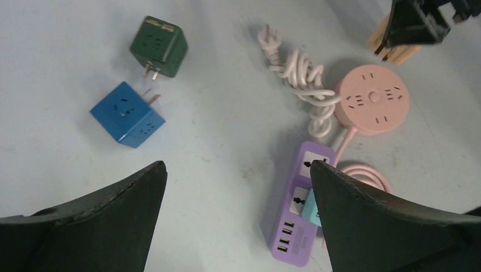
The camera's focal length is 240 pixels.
Down or up in the picture: which way must the purple power strip located at [300, 218] go to end up at the green cube located at [159, 45]?
Answer: up
To place the purple power strip located at [300, 218] at the green cube located at [159, 45], which direction across the image would it travel, left or right?
Answer: left
Are the jaws located left of the blue cube located at [127, 115] in this frame?
Answer: no
